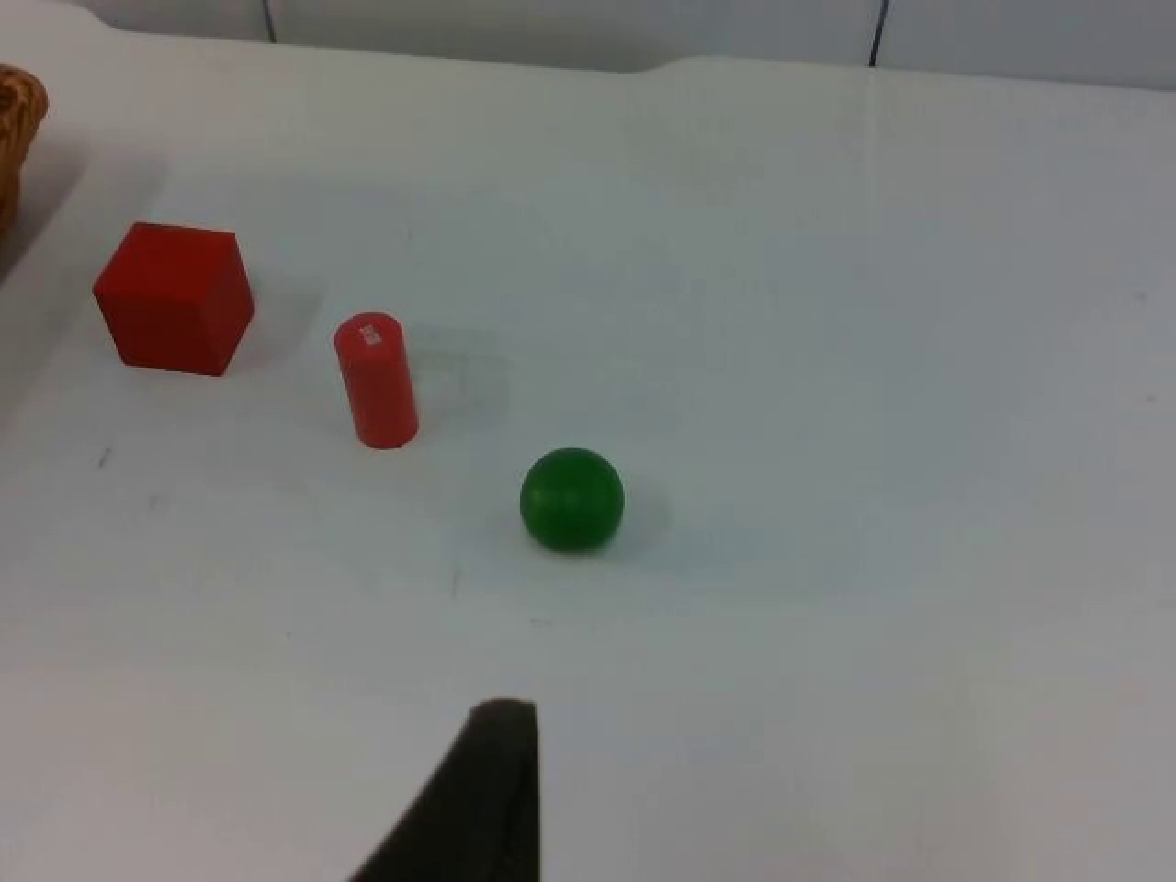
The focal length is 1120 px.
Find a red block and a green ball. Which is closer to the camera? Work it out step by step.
Red block: at (173, 294), depth ≈ 50.4 cm
Green ball: at (574, 495), depth ≈ 45.1 cm
Compare the depths: 45.1 < 50.4
Closer: green ball
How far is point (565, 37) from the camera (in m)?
0.73
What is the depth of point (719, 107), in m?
0.69
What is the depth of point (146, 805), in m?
0.40
